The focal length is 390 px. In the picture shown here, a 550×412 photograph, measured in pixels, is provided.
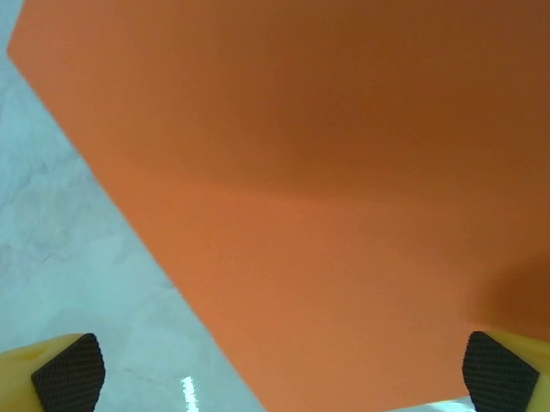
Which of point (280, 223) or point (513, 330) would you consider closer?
point (513, 330)

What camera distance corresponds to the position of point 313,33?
9.5cm

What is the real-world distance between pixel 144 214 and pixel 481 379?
12.2 cm

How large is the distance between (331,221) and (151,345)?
120 mm

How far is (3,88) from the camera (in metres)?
0.165

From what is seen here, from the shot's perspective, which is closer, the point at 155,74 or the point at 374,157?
the point at 374,157

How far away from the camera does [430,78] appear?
86 millimetres

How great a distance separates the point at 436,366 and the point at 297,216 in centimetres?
6.0

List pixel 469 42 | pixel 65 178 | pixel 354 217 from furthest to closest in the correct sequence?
pixel 65 178 → pixel 354 217 → pixel 469 42

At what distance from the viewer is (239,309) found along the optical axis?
0.144 m

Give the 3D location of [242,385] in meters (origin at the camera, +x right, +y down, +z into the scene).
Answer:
(-0.014, 0.075, 0.160)

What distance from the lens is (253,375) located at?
154 mm

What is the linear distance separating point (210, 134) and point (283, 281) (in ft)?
0.175

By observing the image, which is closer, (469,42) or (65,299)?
(469,42)

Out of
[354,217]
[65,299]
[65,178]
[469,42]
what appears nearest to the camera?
[469,42]

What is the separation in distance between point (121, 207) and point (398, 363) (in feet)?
0.384

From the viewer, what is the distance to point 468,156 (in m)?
0.088

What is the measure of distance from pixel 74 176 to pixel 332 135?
0.118 metres

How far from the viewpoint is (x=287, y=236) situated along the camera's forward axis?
0.121 metres

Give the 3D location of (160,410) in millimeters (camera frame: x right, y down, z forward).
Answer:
(-60, 108, 202)

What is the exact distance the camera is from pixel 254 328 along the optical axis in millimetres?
144

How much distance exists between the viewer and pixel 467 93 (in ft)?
0.275

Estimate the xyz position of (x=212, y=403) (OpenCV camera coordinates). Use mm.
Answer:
(-29, 91, 176)
